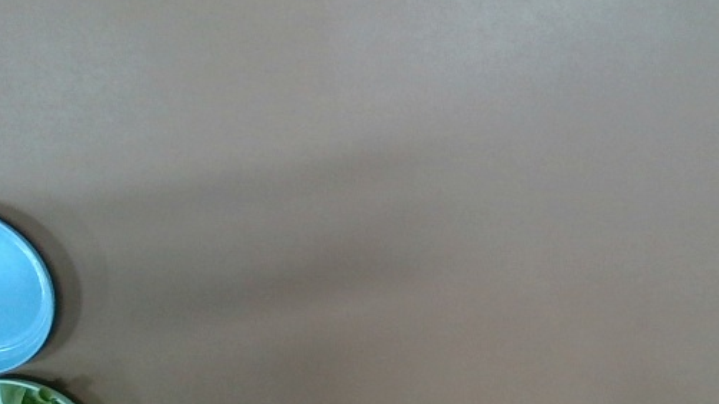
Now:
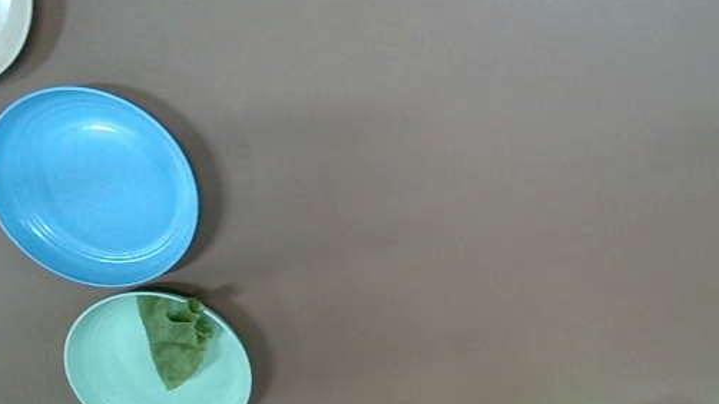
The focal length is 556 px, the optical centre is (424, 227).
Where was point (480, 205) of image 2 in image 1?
[306, 315]
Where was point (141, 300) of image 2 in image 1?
[2, 387]
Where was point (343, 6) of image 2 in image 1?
[181, 145]
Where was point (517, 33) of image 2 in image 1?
[330, 172]
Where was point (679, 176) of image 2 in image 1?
[483, 297]
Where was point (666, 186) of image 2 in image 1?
[472, 306]
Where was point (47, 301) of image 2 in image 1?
out of view
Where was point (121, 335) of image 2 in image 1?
out of view
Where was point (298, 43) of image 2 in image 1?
[144, 173]
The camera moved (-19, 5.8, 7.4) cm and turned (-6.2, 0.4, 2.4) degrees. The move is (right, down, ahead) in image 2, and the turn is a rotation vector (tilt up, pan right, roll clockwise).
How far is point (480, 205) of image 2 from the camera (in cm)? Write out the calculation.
Same point in image 1: (306, 315)
Lens distortion: small
With the camera's turn undone = (306, 315) rotated by (6.2, -0.4, -2.4) degrees = (306, 259)
Disparity in x = 306 − 480 = -174 px
Pixels from centre = 306 − 424 = -118 px
Depth = (focal length × move right − pixels from centre × move ahead) ÷ disparity = (556 × (-19) − (-118) × 7.4) ÷ (-174) = (-10564 − (-873.2)) ÷ (-174) = -9690.8 ÷ (-174) = 55.7 cm
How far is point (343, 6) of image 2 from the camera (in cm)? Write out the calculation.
Same point in image 1: (181, 145)
Lens distortion: small
With the camera's turn undone = (181, 145) rotated by (6.2, -0.4, -2.4) degrees = (167, 93)
Disparity in x = 167 − 343 = -176 px
Pixels from centre = 167 − 424 = -257 px
Depth = (focal length × move right − pixels from centre × move ahead) ÷ disparity = (556 × (-19) − (-257) × 7.4) ÷ (-176) = (-10564 − (-1901.8)) ÷ (-176) = -8662.2 ÷ (-176) = 49.2 cm
